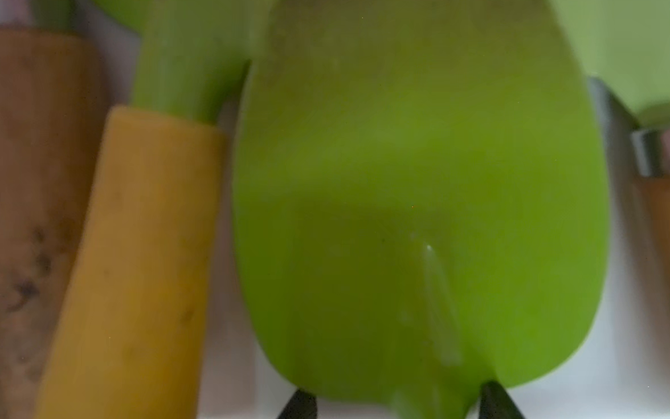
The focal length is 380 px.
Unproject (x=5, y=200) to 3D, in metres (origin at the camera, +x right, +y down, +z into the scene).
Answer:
(-0.049, -0.002, 0.067)

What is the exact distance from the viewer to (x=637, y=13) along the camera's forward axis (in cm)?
5.5

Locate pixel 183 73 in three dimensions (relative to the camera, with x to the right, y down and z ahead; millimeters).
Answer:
(-23, -20, 62)

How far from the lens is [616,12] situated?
0.184ft

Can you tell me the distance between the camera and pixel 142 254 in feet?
0.20

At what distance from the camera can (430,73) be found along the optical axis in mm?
65

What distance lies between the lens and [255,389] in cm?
10.5

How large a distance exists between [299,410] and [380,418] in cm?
2.7

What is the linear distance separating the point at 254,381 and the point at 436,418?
48 mm

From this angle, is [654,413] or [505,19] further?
[654,413]

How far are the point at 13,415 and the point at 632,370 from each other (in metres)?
0.13

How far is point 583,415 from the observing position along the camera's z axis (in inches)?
3.57

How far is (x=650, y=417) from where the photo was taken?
3.44 inches

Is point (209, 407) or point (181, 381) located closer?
point (181, 381)

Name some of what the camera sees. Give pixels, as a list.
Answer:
- green shovel [416, 211]

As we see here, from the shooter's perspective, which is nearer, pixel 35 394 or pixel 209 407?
pixel 35 394

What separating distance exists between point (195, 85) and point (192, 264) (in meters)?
0.03

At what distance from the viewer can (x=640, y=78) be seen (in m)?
0.06
